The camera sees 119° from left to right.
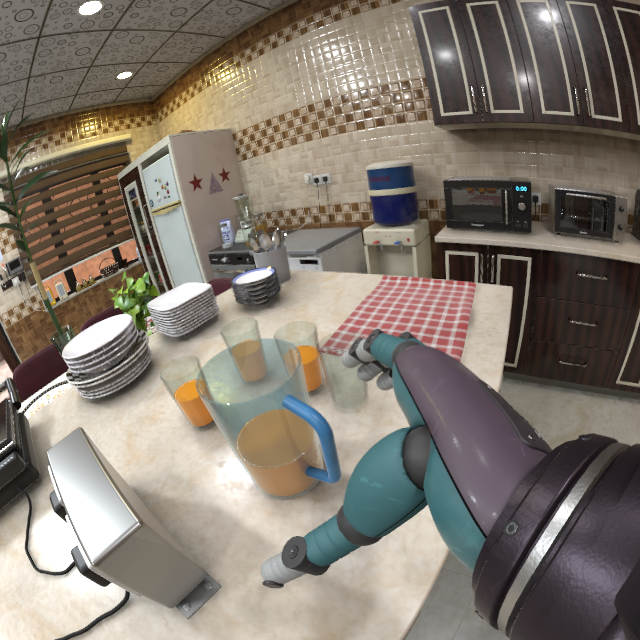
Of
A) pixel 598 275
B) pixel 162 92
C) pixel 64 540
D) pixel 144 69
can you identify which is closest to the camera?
pixel 64 540

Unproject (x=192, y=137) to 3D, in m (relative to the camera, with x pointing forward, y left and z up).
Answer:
(2.282, 1.145, 1.639)

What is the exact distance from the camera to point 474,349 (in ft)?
1.81

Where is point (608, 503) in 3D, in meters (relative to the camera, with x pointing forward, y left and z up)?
(0.031, -0.053, -0.034)

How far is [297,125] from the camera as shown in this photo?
2.23 meters

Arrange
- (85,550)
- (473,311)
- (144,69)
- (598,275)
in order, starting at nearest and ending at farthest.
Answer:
(85,550) → (473,311) → (598,275) → (144,69)

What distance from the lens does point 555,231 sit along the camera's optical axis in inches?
50.26

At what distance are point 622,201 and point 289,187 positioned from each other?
8.264 feet

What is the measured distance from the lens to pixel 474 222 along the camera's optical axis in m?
1.49

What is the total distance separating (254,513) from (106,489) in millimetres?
187

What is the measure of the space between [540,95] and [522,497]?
1866 mm

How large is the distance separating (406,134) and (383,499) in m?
2.27

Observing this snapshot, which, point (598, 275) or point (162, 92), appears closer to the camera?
point (598, 275)

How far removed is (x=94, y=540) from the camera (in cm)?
16.9

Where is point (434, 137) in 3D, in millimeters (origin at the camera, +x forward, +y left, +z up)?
(1731, -769, 1226)

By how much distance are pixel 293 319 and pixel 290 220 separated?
217.4 centimetres

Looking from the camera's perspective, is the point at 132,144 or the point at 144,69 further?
the point at 132,144

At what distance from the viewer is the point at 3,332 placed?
2.14 meters

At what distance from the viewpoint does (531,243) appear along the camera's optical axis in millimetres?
1226

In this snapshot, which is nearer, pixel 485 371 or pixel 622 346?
pixel 485 371

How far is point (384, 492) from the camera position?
0.09m

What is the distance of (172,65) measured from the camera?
228.2 cm

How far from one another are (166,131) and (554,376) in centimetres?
466.3
